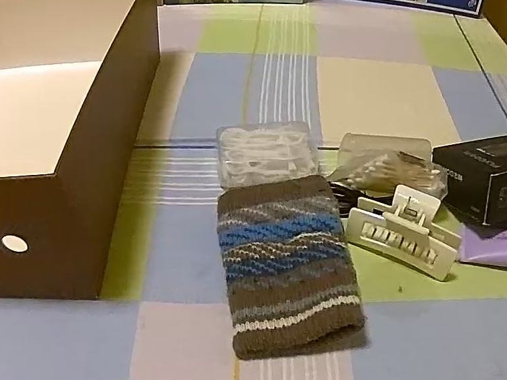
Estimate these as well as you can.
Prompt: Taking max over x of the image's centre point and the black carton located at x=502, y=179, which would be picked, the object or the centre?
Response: the object

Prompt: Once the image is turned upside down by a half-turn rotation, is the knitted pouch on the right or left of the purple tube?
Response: right

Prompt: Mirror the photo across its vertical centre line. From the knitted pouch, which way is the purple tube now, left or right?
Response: left

